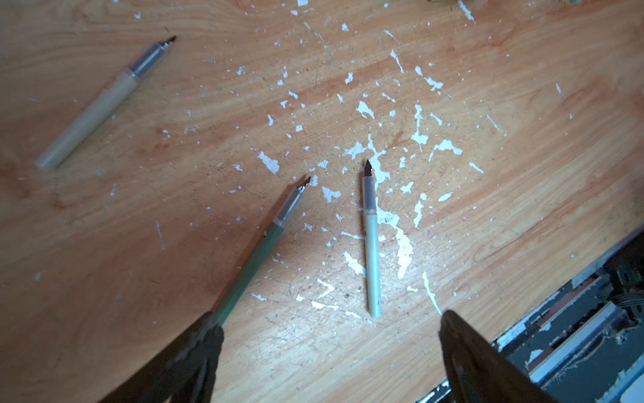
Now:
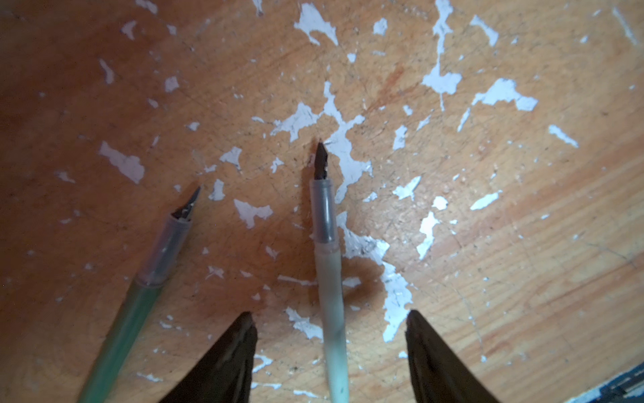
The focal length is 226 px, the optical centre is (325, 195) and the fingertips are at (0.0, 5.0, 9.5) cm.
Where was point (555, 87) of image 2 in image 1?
[469, 145]
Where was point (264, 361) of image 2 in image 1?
[330, 289]
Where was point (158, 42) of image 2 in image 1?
[296, 110]
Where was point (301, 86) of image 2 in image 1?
[357, 134]
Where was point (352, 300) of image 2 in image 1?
[380, 250]
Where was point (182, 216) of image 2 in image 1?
[302, 189]
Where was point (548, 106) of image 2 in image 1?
[467, 153]
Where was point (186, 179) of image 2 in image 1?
[299, 174]
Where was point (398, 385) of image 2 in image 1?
[408, 311]
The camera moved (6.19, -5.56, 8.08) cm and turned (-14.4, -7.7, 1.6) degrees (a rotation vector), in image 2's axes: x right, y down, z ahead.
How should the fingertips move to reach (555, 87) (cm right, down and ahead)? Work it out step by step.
Match in image 1: (469, 145)
Lens distortion: small, but non-square pixels can throw off triangulation
Estimated depth ~ 10.5 cm
Right of the camera ~ 10.7 cm
Down from the camera ~ -4.7 cm
Offset = (right, down, depth) - fingertips = (10.7, -4.7, 10.5) - (0.0, 5.0, 9.5) = (10.7, -9.7, 1.0) cm
Between the fingers? no
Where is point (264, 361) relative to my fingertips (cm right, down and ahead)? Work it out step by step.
Match in image 1: (330, 289)
Lens distortion: small
Corrected for the turn = (330, 289) rotated by (14.4, 7.7, -1.6) degrees = (361, 228)
Shift in y = 228 - 361 = -133 px
Pixels from centre = 228 - 195 = 33 px
Depth = (focal length * move down - pixels from centre * move ahead) / shift = (226 * (-5.56) - 33 * 8.08) / (-133) = (-1256.56 - 266.64) / (-133) = -1523.2 / (-133) = 11.5 cm
Right of the camera ~ -3.1 cm
Down from the camera ~ 8.0 cm
Offset = (right, down, depth) - fingertips = (-3.1, 8.0, 11.5) - (0.0, 5.0, 9.5) = (-3.1, 3.0, 2.0) cm
Between the fingers? no
